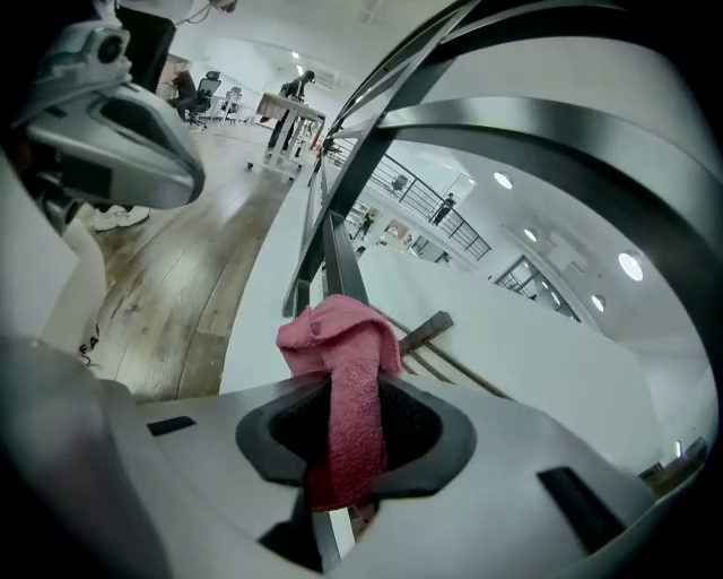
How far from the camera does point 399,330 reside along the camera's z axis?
2.158 metres

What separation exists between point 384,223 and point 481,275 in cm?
532.0

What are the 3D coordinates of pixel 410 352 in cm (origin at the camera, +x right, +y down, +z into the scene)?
(62.0, 77.1, 189.4)

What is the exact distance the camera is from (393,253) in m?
2.757

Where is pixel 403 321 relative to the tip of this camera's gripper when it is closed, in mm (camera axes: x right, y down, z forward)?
(603, 402, 2048)

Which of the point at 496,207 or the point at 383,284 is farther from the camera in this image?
the point at 496,207

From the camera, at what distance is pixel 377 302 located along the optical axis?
2.740m

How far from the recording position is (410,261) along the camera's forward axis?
2379 mm

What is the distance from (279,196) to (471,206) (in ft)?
20.973

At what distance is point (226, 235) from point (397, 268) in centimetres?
226.3

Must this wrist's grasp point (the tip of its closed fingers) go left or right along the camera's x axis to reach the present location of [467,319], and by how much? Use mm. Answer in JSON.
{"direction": "right", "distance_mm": 1058}

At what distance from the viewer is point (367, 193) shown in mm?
4148

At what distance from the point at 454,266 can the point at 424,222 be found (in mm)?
4049

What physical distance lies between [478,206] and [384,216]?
11.794ft

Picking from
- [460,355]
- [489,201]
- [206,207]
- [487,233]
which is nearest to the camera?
[206,207]

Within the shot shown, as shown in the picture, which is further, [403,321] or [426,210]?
[426,210]

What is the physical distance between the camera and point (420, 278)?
2129mm

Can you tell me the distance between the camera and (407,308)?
7.136ft

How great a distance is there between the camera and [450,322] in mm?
1557

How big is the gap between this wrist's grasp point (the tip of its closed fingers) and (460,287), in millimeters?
1867

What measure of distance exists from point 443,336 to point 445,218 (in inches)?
207.78

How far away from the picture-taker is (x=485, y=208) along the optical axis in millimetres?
5109

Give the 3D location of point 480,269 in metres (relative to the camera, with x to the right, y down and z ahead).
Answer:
(5.643, -0.777, 6.885)

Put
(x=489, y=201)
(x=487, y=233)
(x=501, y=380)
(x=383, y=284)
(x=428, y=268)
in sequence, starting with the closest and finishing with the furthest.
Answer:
1. (x=501, y=380)
2. (x=428, y=268)
3. (x=383, y=284)
4. (x=489, y=201)
5. (x=487, y=233)

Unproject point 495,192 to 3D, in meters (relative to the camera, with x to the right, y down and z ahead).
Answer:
(4.695, -3.204, 4.492)

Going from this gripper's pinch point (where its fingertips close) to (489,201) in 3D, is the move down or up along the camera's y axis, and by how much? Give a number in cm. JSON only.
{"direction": "up", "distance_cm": 306.5}

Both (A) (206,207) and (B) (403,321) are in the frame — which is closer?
(A) (206,207)
